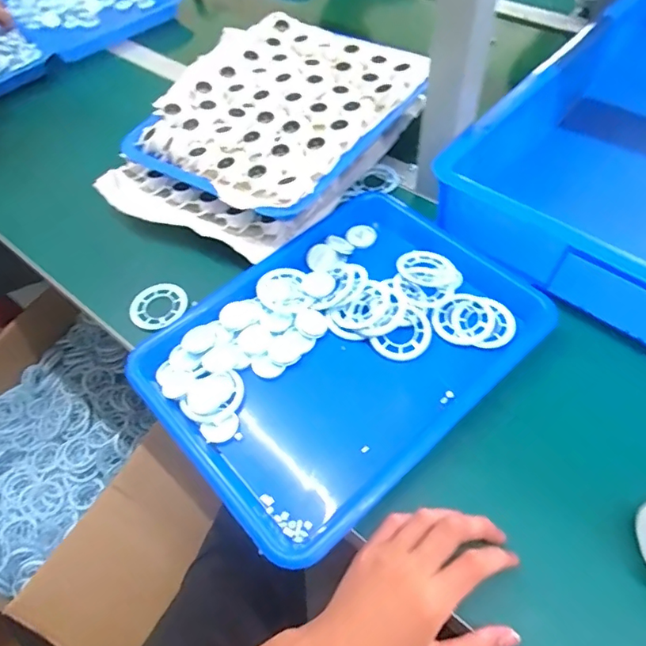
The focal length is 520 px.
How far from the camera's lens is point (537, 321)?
47.1 centimetres

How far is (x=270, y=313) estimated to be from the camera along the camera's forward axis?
50.6cm

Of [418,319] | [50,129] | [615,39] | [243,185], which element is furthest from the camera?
[50,129]

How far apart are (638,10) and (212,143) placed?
573 mm

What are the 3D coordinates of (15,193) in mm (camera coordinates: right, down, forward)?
(-545, -230, 915)

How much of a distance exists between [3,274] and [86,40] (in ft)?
1.459

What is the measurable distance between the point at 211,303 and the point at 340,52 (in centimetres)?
38.8

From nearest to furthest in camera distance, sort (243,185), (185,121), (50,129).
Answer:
(243,185) → (185,121) → (50,129)

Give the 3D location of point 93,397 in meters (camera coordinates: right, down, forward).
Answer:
(-0.435, 0.140, 0.977)

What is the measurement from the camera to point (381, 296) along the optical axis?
500 mm

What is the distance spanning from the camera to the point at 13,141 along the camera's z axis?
848 mm

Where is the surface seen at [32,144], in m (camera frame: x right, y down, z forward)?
(-0.491, -0.301, 0.870)

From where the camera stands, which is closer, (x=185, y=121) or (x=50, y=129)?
(x=185, y=121)

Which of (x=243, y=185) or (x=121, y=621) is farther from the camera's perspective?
(x=121, y=621)

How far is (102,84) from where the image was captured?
887 millimetres

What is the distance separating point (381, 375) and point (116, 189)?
15.41 inches

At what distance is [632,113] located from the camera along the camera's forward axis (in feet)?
2.169

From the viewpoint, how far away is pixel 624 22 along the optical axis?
2.164 ft

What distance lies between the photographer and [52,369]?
3.329 ft

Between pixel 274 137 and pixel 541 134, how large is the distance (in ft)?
1.076

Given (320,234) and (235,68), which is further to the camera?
(235,68)

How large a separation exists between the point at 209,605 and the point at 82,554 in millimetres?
255

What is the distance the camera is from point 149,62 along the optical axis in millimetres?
960
